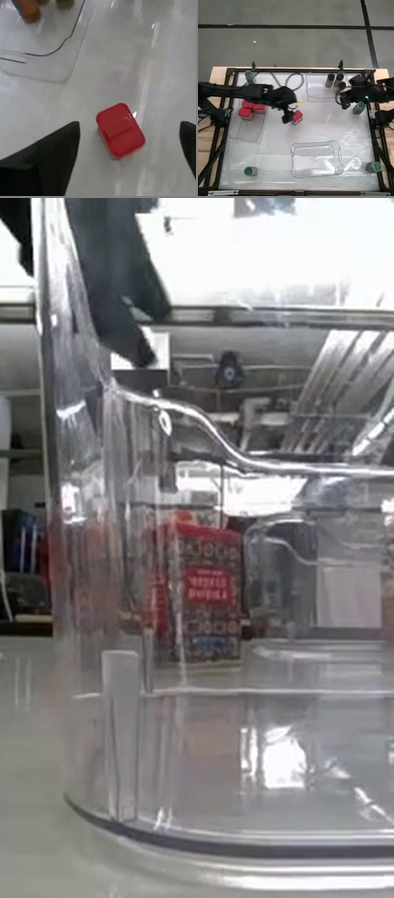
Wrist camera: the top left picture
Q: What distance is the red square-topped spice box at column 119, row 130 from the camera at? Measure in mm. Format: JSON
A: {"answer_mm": 226}
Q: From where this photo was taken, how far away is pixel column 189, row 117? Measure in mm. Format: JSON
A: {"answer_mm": 311}
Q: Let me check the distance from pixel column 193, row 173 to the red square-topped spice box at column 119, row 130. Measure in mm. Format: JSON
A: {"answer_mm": 141}
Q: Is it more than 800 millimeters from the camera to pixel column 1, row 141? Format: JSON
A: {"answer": false}
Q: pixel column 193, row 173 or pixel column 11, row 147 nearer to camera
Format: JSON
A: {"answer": "pixel column 193, row 173"}
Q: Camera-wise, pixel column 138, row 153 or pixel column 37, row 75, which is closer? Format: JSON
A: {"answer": "pixel column 138, row 153"}
